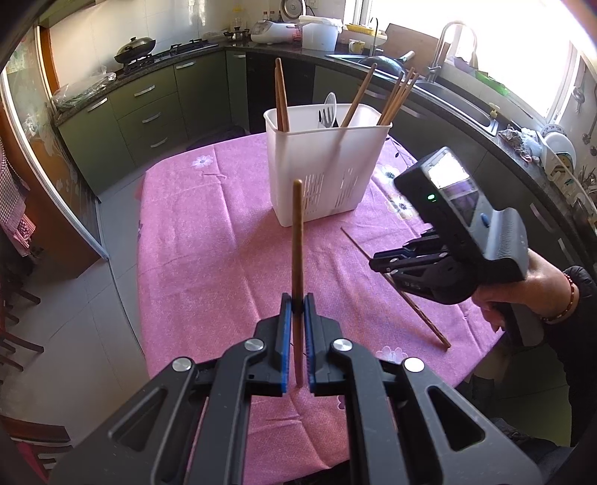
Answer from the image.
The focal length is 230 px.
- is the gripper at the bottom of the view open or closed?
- it's nearly closed, with its jaws pinched around a thin brown stick.
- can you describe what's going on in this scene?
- a gripper is holding a brown stick upright over a table with a pink flowered cloth, next to a white container of utensils. on the right, a hand holds another dark gripper device near a stick lying on the cloth. behind the table there's a kitchen with green cabinets, a stove and a sink by a bright window.
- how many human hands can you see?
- just one
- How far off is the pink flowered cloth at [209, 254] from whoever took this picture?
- Approximately 11.9 inches.
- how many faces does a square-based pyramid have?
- five faces
